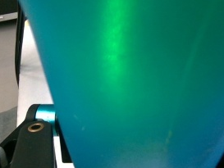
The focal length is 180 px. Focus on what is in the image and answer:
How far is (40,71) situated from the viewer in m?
0.32

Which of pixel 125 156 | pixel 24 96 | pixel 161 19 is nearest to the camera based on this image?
pixel 161 19

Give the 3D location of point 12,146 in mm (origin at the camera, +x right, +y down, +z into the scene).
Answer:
(-43, 27, 75)

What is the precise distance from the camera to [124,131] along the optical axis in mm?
52

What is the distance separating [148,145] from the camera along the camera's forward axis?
0.05 meters

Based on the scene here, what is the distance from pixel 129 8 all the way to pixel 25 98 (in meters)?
0.28

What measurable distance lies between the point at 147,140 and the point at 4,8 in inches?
91.13

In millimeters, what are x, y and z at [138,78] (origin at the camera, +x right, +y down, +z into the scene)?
(6, -1, 43)

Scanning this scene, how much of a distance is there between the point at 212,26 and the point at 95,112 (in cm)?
3.4

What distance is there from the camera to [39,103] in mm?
276

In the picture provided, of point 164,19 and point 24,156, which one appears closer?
point 164,19

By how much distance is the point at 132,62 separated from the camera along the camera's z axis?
0.04 metres

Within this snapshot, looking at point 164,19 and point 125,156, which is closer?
point 164,19

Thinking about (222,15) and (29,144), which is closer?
(222,15)

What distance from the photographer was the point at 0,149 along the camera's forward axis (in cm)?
7.0

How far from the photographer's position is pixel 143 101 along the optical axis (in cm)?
4.6

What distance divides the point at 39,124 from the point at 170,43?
0.06 m

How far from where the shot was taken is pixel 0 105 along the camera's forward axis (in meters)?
1.31

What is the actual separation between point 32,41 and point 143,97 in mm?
406

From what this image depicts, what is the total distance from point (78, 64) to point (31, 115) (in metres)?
0.06

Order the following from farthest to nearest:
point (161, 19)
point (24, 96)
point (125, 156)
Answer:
point (24, 96) > point (125, 156) > point (161, 19)

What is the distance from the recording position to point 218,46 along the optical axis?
39mm

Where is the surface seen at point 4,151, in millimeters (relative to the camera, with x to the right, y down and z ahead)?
(-44, 28, 71)
